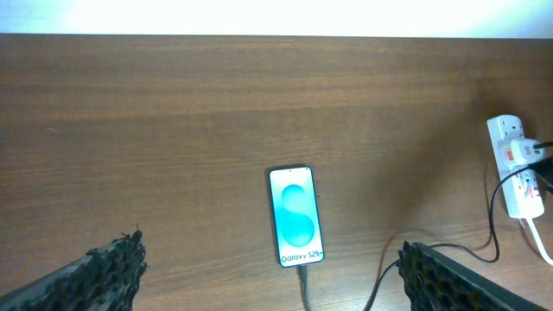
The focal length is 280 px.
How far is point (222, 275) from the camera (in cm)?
43.6
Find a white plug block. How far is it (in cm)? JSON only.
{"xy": [521, 191], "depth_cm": 54.3}
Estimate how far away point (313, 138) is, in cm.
51.1
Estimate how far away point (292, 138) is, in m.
0.504
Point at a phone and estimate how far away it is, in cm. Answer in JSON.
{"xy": [290, 180], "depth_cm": 47.8}
